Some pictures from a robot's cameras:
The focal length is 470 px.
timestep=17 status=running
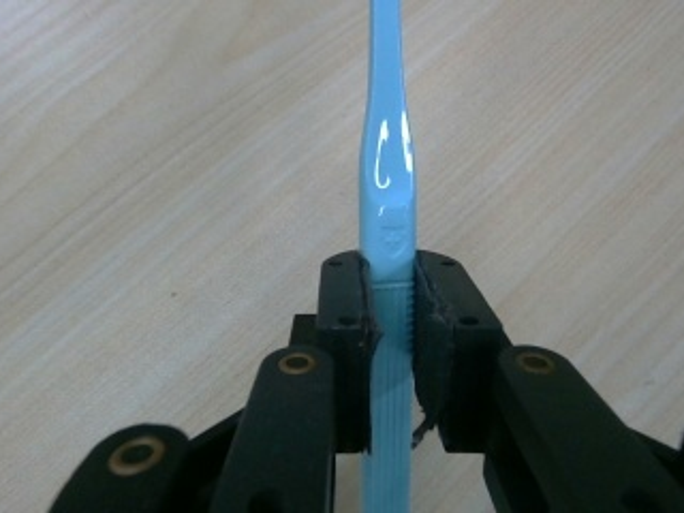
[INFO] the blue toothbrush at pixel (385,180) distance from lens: 0.085 m
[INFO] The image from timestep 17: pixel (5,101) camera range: 0.166 m
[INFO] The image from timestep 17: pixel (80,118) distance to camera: 0.165 m
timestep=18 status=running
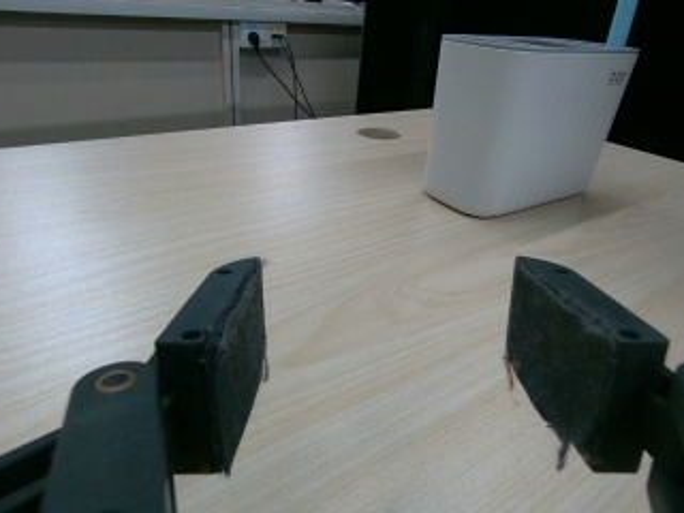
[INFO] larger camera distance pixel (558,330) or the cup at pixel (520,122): the cup at pixel (520,122)
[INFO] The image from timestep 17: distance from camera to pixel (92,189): 0.158 m
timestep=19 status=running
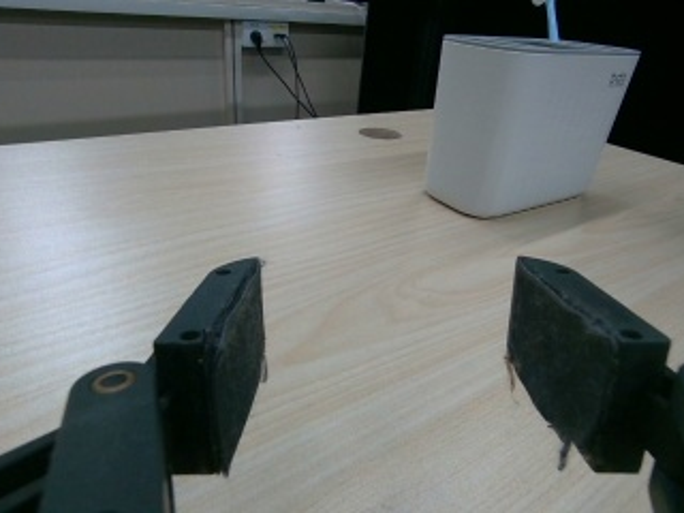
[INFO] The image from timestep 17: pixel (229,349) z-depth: 0.146 m
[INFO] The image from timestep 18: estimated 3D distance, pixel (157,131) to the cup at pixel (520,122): 1.418 m
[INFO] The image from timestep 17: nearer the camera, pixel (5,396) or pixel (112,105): pixel (5,396)
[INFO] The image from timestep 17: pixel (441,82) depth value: 0.171 m
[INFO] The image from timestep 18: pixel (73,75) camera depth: 1.291 m
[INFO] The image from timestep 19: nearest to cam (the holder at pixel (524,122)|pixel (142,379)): pixel (142,379)
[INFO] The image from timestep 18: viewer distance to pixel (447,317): 0.220 m
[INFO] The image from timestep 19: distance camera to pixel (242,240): 0.272 m
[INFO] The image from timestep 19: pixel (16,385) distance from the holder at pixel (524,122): 0.294 m
